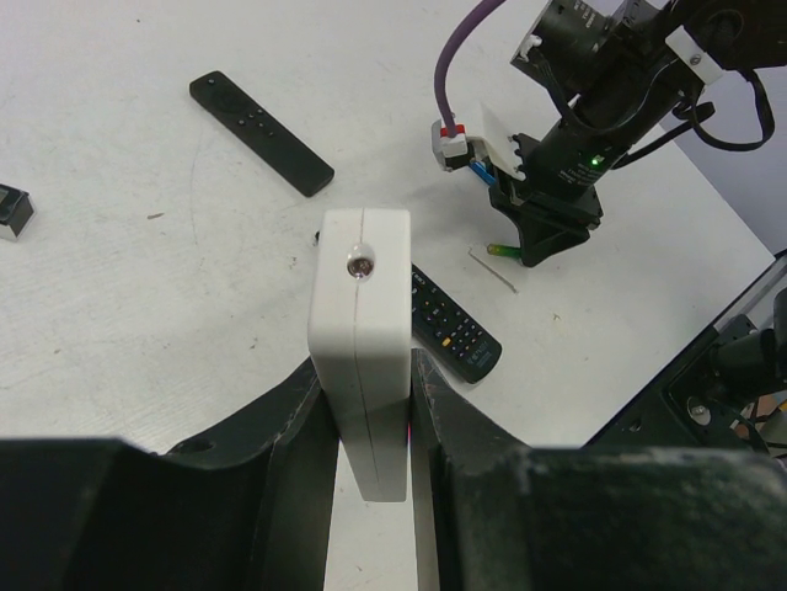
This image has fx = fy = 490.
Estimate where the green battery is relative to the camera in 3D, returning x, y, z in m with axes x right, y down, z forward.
(0.105, -0.050, 0.484)
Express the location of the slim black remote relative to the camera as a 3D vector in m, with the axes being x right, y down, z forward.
(-0.116, -0.153, 0.437)
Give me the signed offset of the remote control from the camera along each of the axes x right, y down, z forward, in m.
(0.052, 0.023, 0.406)
